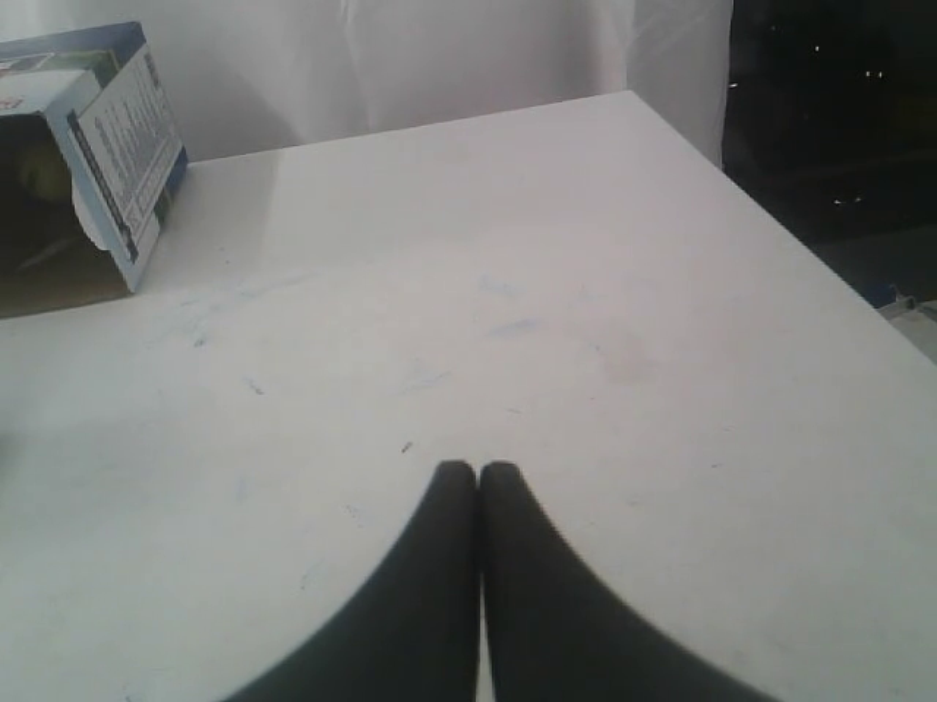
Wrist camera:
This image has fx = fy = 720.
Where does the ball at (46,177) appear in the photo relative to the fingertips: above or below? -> above
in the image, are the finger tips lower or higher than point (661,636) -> higher
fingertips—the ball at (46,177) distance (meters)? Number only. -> 0.430
